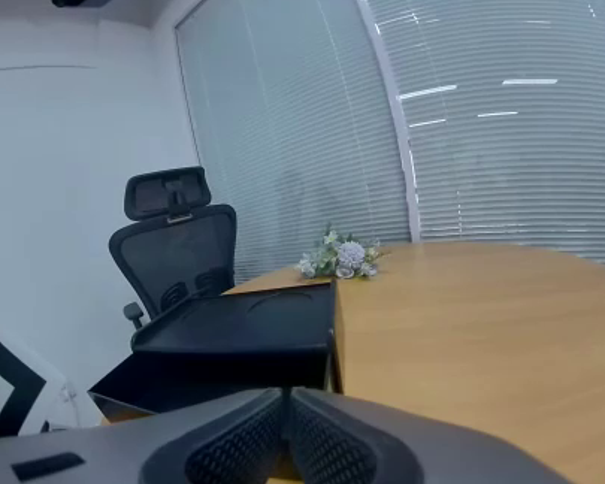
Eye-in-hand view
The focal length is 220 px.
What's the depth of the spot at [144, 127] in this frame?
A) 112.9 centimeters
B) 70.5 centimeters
A
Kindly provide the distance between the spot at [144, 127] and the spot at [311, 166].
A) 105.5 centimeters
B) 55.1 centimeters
A
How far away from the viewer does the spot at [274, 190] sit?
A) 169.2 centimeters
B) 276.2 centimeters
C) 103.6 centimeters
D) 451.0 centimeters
C
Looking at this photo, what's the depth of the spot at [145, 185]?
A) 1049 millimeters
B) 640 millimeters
B
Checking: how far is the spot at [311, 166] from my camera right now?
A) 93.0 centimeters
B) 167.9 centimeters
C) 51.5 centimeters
A
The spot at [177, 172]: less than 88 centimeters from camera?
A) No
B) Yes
B
